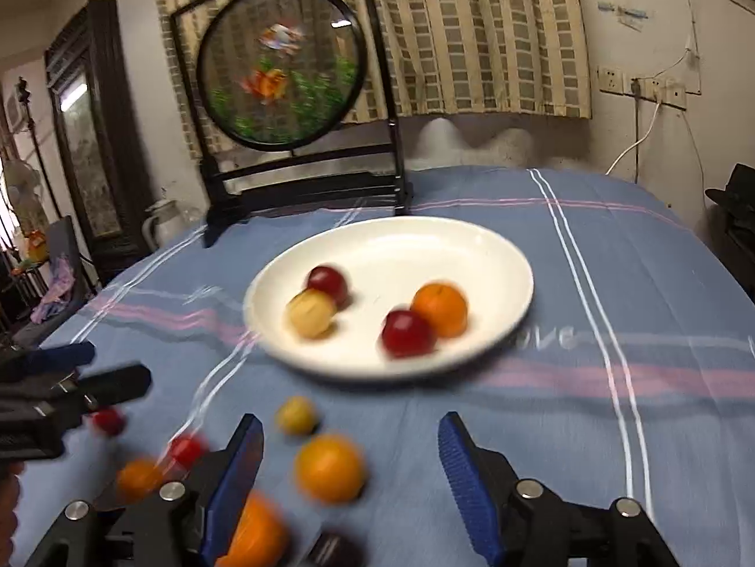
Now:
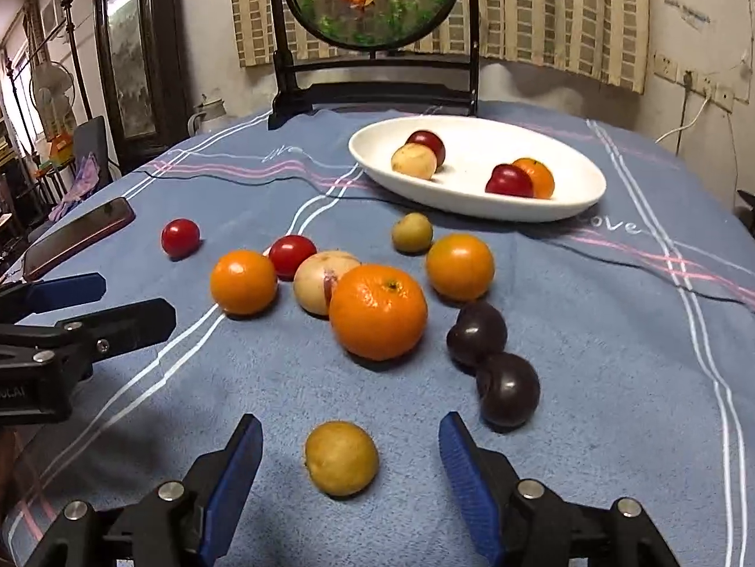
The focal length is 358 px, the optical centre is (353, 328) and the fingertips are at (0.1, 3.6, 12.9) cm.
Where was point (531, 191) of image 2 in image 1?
[433, 334]
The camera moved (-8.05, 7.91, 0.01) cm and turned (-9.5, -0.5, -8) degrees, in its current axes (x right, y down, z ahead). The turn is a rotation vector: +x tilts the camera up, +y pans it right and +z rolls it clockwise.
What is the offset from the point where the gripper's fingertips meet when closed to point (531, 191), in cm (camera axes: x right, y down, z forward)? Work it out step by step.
Match in image 1: (433, 334)
Lens distortion: too large to triangulate
Depth ~ 23.2 cm
Right of the camera ~ 13.5 cm
Down from the camera ~ -10.4 cm
Offset = (right, down, depth) - fingertips = (13.5, -10.4, 23.2) - (0.1, 3.6, 12.9) = (13.4, -14.0, 10.3) cm
Would the fingertips close on that exact spot? no
